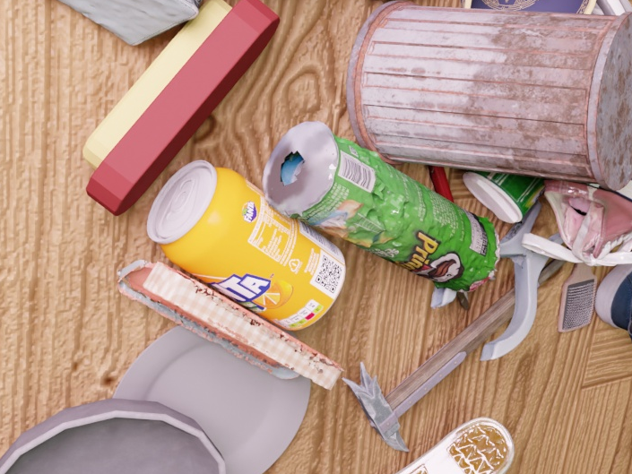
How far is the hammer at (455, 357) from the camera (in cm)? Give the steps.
Edges: (553, 261), (396, 450)
Real span across the view ≈ 24.8 cm
Apparent span = sqrt((553 - 396)^2 + (450 - 261)^2) = 246 px
Focal length ≈ 820 px
Distance = focal length * real span / apparent span = 820 * 24.8 / 246 = 82.7 cm
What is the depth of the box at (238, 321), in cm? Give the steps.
Edges: (126, 267), (334, 385)
Real span across the view ≈ 18.2 cm
Apparent span = sqrt((334 - 126)^2 + (385 - 267)^2) = 239 px
Distance = focal length * real span / apparent span = 820 * 18.2 / 239 = 62.4 cm
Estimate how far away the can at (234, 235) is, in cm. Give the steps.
Edges: (163, 186), (328, 309)
Real span across the view ≈ 15.5 cm
Apparent span = sqrt((328 - 163)^2 + (309 - 186)^2) = 206 px
Distance = focal length * real span / apparent span = 820 * 15.5 / 206 = 61.7 cm
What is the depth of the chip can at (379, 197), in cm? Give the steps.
Edges: (270, 153), (496, 267)
Real span across the view ≈ 20.0 cm
Apparent span = sqrt((496 - 270)^2 + (267 - 153)^2) = 253 px
Distance = focal length * real span / apparent span = 820 * 20.0 / 253 = 64.8 cm
